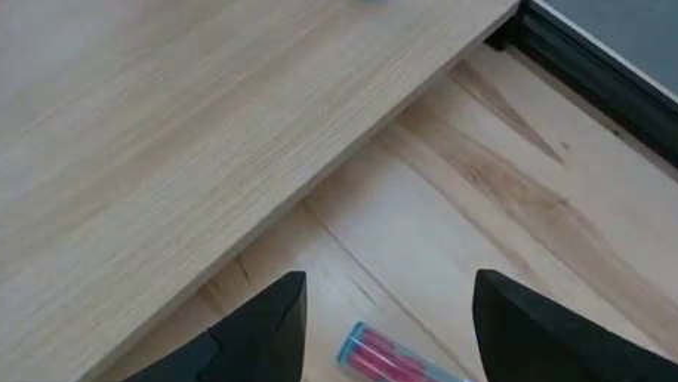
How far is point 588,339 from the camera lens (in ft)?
0.230

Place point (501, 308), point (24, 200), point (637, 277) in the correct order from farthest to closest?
1. point (637, 277)
2. point (24, 200)
3. point (501, 308)

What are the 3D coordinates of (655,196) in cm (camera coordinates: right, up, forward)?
(18.1, -0.3, 27.1)

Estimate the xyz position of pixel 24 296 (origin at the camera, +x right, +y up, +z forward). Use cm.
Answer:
(-13.3, -4.5, 20.4)

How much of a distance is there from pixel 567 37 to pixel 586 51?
0.046 ft

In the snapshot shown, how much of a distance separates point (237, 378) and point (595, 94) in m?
0.294

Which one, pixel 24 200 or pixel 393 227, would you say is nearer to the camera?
pixel 24 200

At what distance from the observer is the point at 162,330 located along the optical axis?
240 mm

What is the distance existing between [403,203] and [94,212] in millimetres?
155

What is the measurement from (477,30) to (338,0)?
0.078 m

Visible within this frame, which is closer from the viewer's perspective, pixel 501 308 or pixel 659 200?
pixel 501 308

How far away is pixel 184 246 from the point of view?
0.213 metres

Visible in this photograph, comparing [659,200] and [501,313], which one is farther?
[659,200]

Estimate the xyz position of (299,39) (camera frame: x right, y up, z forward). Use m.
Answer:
(-0.021, 0.080, 0.259)

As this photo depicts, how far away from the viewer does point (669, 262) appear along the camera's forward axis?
25.6 cm

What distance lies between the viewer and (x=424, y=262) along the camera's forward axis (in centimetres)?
25.6

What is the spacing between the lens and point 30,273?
208 millimetres

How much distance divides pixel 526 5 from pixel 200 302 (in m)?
0.244

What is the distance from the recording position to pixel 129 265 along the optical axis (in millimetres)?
209

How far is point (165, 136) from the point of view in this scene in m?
0.235

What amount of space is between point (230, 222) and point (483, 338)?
0.145 m

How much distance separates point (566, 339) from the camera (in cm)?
7.0

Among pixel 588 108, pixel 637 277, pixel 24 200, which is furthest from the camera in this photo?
pixel 588 108
